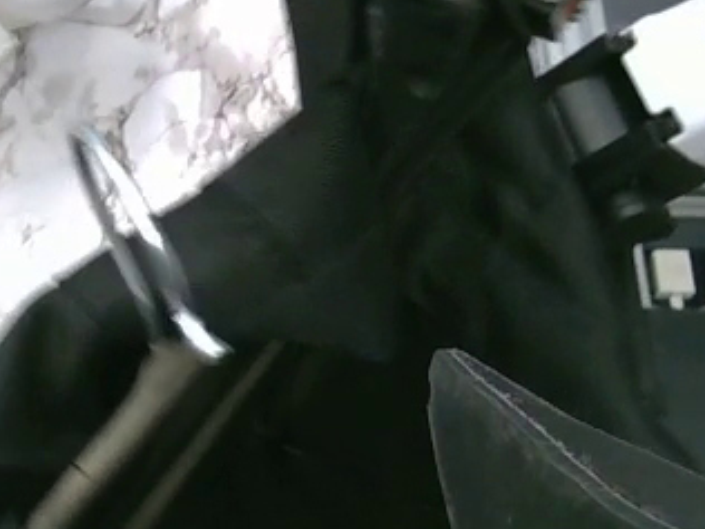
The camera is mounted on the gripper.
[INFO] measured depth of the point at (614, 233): 44.3 cm
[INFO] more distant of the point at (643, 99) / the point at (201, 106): the point at (201, 106)
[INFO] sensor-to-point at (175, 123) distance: 57.3 cm
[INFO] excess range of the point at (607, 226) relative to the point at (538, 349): 17.9 cm
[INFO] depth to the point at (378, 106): 21.3 cm
